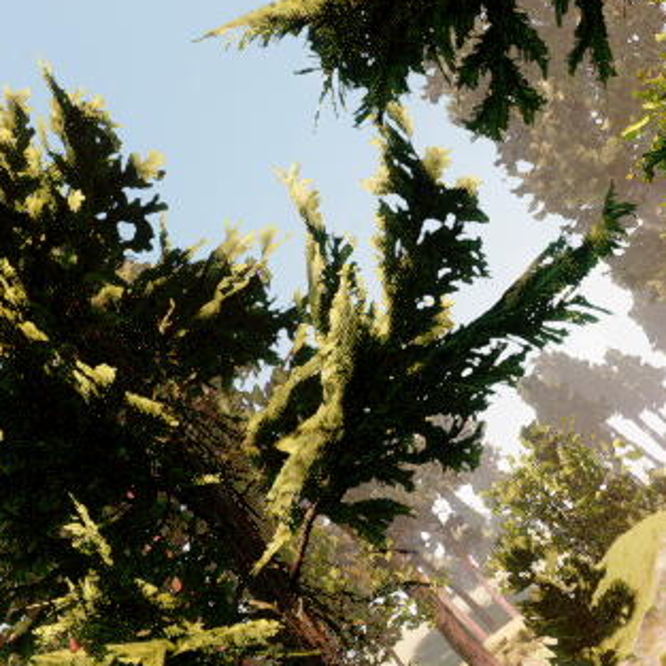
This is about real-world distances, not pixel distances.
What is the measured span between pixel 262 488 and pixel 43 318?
2519mm

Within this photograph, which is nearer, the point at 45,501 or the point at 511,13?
the point at 511,13

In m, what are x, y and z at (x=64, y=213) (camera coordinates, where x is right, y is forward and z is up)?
(-2.20, 5.98, 0.90)

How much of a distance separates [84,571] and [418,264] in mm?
4440

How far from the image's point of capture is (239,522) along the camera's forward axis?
5.78 meters

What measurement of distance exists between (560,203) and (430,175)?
77078mm

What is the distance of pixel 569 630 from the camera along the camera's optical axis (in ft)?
57.6

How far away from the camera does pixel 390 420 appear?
492 cm

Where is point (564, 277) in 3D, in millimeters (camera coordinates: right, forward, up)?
(1491, 4477, 312)

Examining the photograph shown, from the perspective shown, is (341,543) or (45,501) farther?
(341,543)

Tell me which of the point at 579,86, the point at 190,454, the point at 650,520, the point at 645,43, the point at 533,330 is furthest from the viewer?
the point at 579,86

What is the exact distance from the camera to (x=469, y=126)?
364cm

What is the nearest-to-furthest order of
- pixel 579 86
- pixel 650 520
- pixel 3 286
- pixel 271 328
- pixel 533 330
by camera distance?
pixel 533 330, pixel 3 286, pixel 271 328, pixel 650 520, pixel 579 86

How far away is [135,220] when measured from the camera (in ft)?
25.6

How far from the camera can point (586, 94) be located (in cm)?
7613

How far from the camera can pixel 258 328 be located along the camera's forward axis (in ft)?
27.9

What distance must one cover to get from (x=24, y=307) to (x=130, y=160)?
2960 millimetres

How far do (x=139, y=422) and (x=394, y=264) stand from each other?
3372 millimetres

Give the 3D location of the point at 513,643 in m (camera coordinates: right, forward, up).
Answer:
(14.50, 50.30, -24.89)

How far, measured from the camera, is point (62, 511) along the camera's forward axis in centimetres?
529

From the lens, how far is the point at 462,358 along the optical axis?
493 cm

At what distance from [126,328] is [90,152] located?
6.13 ft

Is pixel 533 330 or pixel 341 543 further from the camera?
pixel 341 543
